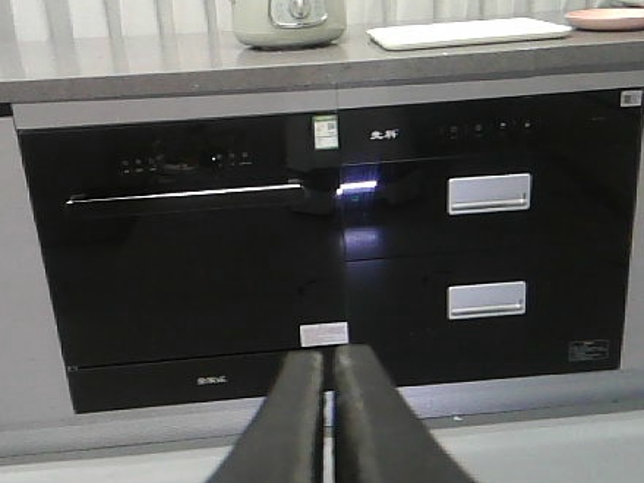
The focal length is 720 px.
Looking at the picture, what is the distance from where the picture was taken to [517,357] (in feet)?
5.17

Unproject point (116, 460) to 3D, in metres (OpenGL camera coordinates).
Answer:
(-0.438, -0.465, -1.569)

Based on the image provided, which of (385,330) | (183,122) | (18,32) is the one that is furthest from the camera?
(18,32)

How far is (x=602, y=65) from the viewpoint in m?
1.34

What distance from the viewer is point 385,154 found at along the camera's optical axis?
4.514ft

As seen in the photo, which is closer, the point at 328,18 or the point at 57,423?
the point at 328,18

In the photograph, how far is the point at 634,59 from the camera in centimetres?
132.7

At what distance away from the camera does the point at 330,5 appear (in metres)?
1.44

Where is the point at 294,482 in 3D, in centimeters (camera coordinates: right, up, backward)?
(-0.3, -2.6, -7.9)

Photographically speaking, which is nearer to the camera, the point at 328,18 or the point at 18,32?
the point at 328,18

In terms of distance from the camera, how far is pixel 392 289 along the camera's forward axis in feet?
4.89

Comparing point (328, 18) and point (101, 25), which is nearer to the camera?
point (328, 18)

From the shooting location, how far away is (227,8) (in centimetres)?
186.4

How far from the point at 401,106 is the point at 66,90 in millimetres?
604

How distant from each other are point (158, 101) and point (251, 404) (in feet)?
2.21

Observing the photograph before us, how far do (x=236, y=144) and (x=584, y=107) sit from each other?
2.167 feet

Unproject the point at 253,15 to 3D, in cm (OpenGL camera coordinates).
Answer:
(-13.6, 45.0, -143.0)

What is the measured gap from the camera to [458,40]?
139.4 cm

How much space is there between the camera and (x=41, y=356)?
1476 mm

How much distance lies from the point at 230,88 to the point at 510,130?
1.748ft

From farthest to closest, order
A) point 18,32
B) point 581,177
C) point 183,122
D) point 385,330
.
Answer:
point 18,32
point 385,330
point 581,177
point 183,122

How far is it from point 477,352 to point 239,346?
0.51 meters

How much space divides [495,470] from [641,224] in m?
0.58
